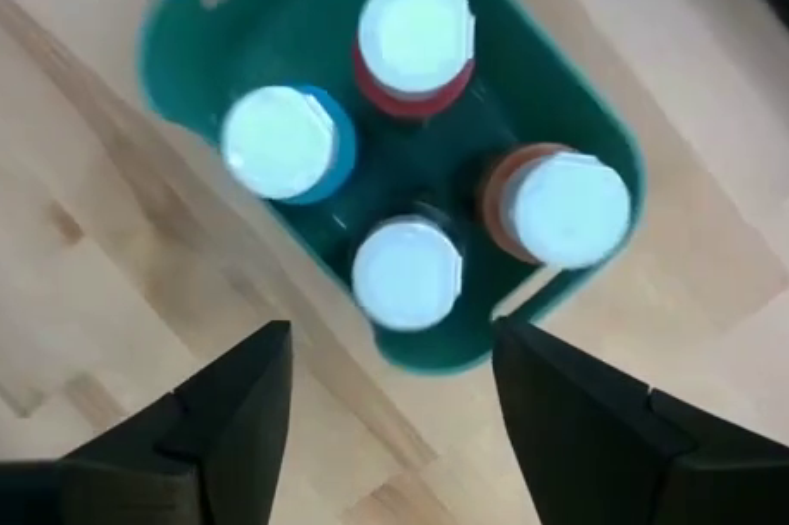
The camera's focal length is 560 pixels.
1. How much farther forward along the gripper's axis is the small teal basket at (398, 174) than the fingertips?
13.4 centimetres
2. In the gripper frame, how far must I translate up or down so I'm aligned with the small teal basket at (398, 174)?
up 0.5 centimetres
